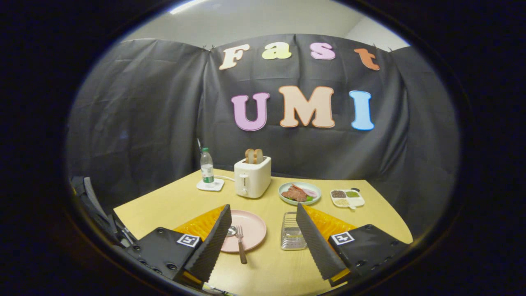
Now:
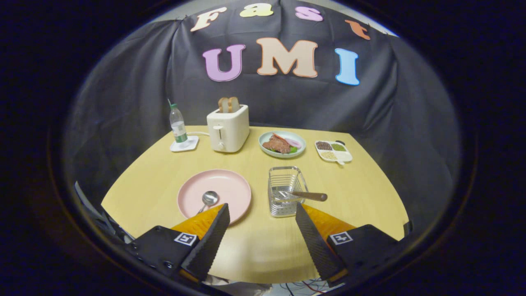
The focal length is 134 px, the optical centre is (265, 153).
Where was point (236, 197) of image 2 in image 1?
[252, 232]
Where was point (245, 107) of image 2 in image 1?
[269, 159]
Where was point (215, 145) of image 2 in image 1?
[239, 191]
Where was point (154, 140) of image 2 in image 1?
[181, 175]
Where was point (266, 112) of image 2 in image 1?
[287, 164]
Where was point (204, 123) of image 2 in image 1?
[231, 170]
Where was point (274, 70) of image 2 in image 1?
[295, 122]
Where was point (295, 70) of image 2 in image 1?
[314, 122]
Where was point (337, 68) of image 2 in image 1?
[352, 114]
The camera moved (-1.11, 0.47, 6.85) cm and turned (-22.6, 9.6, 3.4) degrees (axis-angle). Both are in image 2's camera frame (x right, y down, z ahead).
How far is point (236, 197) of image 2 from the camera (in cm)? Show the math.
In image 1: (252, 232)
Lens distortion: too large to triangulate
Depth ≈ 33.9 cm
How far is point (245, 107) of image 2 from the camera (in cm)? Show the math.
In image 1: (269, 159)
Lens distortion: too large to triangulate
Depth ≈ 56.7 cm
